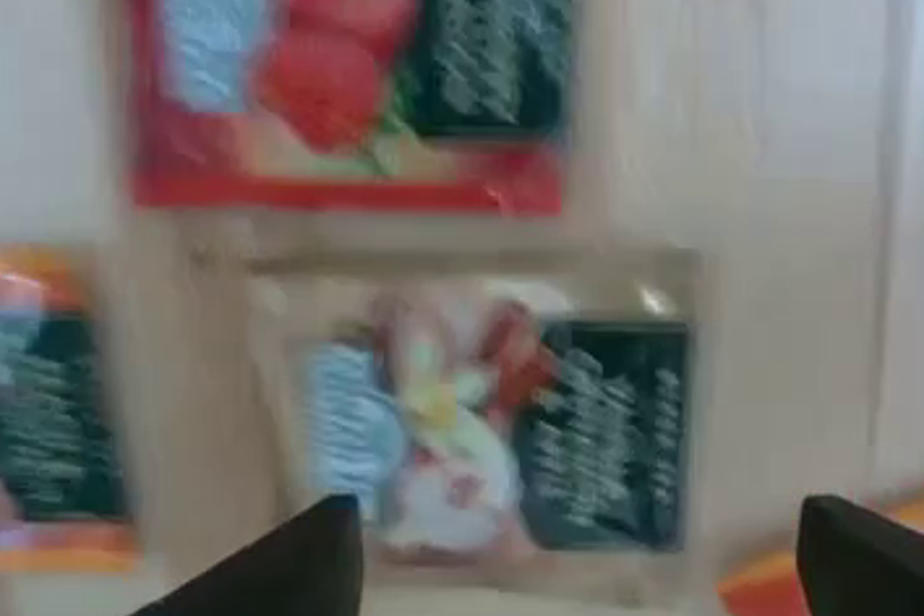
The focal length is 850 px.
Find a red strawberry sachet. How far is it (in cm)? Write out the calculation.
Location: (356, 24)
Edge pixels: (134, 58), (567, 58)
Apparent size = 567 - 134 = 433 px
Real size ~ 7.3 cm
Distance from the camera = focal length * real size / apparent size = 850 * 7.3 / 433 = 14.3 cm
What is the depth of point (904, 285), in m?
0.141
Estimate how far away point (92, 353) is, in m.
0.161
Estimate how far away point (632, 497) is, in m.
0.155
